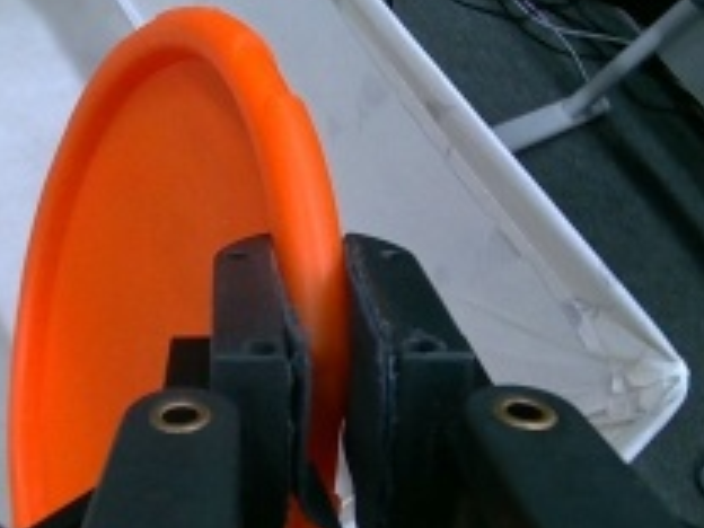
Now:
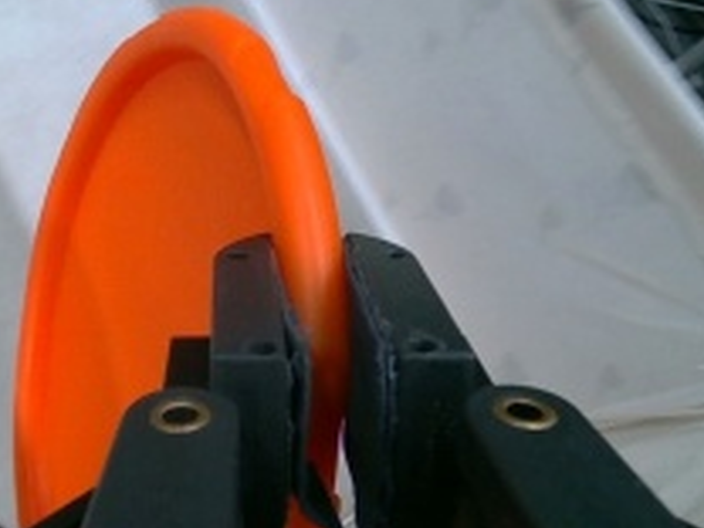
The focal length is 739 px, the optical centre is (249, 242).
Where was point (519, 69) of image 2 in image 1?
[404, 153]
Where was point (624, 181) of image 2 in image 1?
[493, 242]
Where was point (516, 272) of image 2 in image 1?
hidden
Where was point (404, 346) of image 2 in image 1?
on the gripper
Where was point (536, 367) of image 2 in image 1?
hidden
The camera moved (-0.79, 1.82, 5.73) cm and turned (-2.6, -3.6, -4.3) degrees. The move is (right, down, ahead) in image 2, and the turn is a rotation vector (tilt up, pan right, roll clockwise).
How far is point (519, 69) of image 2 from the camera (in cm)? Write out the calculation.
In image 1: (404, 153)
Lens distortion: small
Without the rotation = (404, 153) rotated by (2.6, 3.6, 4.3) degrees = (462, 131)
Shift in y = 131 − 69 = 62 px
Pixels from centre = 131 − 242 = -111 px
Depth = (focal length × move down − pixels from centre × move ahead) / shift = (739 × 1.82 − (-111) × 5.73) / 62 = (1344.98 − (-636.03)) / 62 = 1981.01 / 62 = 32.0 cm
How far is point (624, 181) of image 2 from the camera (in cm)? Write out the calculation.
In image 1: (493, 242)
Lens distortion: small
Without the rotation = (493, 242) rotated by (2.6, 3.6, 4.3) degrees = (546, 229)
Shift in x = 546 − 624 = -78 px
Pixels from centre = 546 − 249 = 297 px
Depth = (focal length × move right − pixels from centre × move ahead) / shift = (739 × (-0.79) − 297 × 5.73) / (-78) = (-583.81 − 1701.81) / (-78) = -2285.62 / (-78) = 29.3 cm
